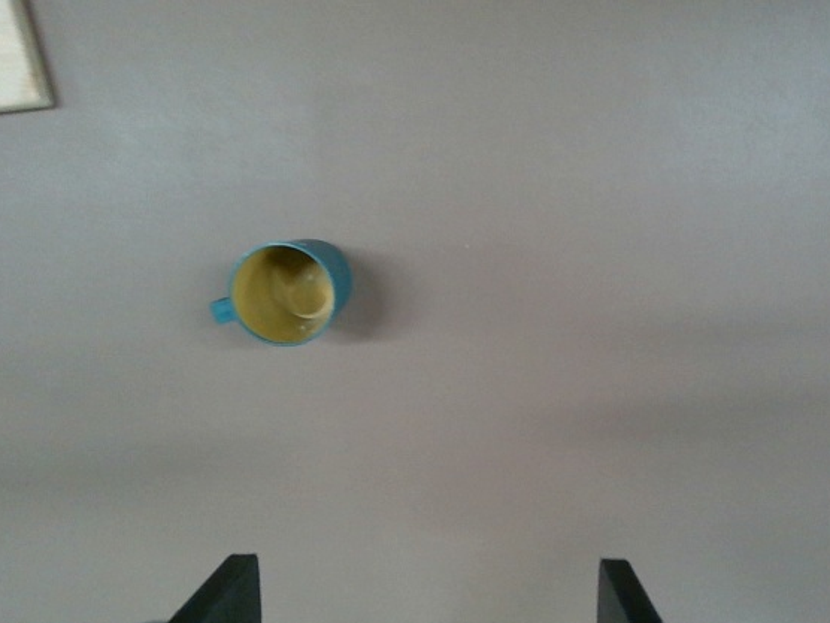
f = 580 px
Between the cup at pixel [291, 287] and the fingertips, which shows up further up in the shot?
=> the cup at pixel [291, 287]
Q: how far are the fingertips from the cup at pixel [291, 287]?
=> approximately 16.4 in
